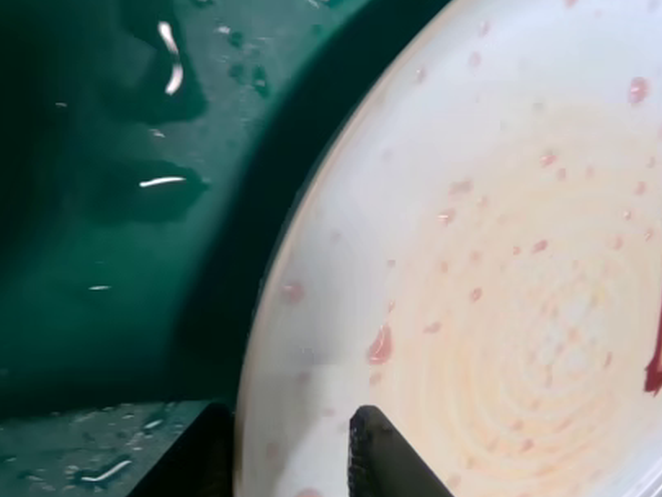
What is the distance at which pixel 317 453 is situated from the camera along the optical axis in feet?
0.377

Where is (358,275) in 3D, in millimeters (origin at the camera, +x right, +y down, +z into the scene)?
(5, 5, 109)

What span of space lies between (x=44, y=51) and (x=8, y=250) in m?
0.032

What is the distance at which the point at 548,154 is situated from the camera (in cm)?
12.3

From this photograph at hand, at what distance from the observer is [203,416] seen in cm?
8.5

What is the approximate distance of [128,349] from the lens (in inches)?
3.72

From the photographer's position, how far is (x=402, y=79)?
0.101 meters

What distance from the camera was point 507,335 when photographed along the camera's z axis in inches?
5.31

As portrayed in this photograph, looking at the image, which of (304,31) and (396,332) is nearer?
(304,31)

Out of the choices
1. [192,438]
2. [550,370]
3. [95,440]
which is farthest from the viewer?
[550,370]

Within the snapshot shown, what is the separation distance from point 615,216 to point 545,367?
0.043 metres

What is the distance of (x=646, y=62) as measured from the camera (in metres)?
0.127

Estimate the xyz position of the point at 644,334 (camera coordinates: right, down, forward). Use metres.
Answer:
(0.094, 0.026, 0.166)

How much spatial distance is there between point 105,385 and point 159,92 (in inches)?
2.09

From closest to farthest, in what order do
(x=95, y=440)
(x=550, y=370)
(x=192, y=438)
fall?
(x=192, y=438), (x=95, y=440), (x=550, y=370)

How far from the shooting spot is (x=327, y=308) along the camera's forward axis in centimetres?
10.7

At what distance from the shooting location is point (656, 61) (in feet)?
0.420

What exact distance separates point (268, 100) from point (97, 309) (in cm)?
4.7

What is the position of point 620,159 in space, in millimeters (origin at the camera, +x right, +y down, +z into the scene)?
(71, -22, 135)

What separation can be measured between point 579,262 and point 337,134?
0.078 metres

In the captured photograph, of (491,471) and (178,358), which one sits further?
(491,471)

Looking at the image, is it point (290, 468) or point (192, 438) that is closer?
point (192, 438)

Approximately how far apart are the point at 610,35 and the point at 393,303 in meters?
0.075
